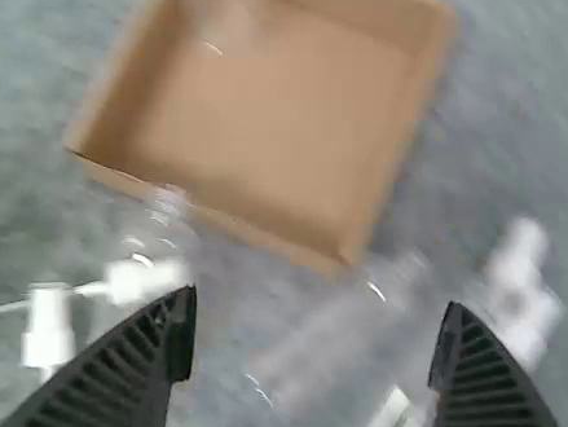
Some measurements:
far object the point at 58,289 vs the point at 331,118:
the point at 331,118
further back: the point at 497,84 or the point at 100,287:
the point at 497,84
the point at 250,95 z distance from camera:
37 cm
